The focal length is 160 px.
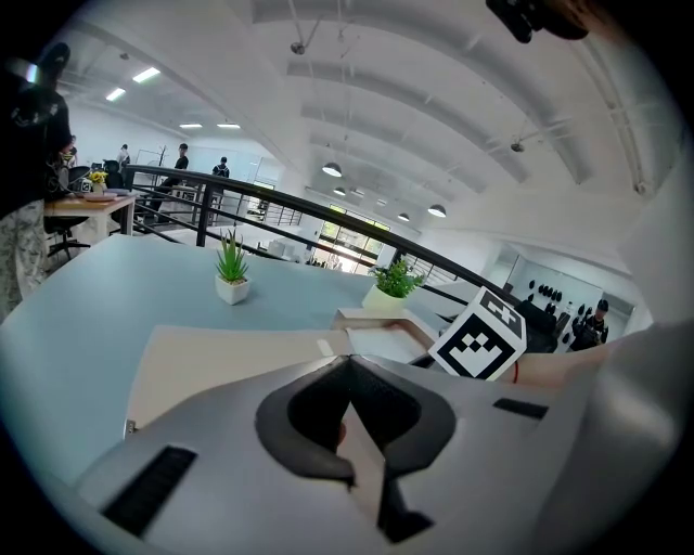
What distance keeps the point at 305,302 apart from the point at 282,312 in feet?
0.239

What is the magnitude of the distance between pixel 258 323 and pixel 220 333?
6.7cm

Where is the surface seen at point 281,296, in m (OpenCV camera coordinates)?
(-0.156, 0.042, 0.366)

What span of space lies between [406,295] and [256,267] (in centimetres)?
44.5

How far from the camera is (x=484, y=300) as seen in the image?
13.3cm

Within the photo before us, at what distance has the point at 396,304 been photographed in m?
0.436

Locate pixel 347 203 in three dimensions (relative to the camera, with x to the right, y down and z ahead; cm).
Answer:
(-2.9, -308.9, 637.5)

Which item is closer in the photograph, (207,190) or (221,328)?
(221,328)

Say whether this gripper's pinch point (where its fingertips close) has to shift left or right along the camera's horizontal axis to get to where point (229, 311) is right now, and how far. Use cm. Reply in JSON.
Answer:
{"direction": "left", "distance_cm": 21.8}

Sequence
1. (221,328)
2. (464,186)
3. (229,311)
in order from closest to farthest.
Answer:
(221,328)
(229,311)
(464,186)

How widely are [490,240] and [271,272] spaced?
520.5cm

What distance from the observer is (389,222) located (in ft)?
21.326

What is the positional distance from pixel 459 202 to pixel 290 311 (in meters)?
6.332

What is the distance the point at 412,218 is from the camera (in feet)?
20.225

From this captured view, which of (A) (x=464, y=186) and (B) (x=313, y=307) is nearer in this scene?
(B) (x=313, y=307)

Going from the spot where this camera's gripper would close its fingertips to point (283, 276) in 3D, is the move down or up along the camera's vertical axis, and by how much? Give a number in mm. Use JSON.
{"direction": "up", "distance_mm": 58}

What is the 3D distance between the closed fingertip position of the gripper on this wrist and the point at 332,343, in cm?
19.6

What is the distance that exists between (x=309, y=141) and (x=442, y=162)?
4.210 m

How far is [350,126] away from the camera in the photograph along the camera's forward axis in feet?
10.864

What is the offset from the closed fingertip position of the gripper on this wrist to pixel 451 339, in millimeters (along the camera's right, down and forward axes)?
(89, 4, 24)

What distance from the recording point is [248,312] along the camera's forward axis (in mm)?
273

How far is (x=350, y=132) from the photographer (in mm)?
3575

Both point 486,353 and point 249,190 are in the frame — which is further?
point 249,190

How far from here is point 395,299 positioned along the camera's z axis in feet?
1.423

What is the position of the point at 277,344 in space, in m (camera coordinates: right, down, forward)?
(-0.112, 0.104, 0.237)

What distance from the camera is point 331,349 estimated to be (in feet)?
0.895

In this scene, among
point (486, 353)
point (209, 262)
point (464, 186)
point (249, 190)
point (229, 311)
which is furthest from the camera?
point (464, 186)
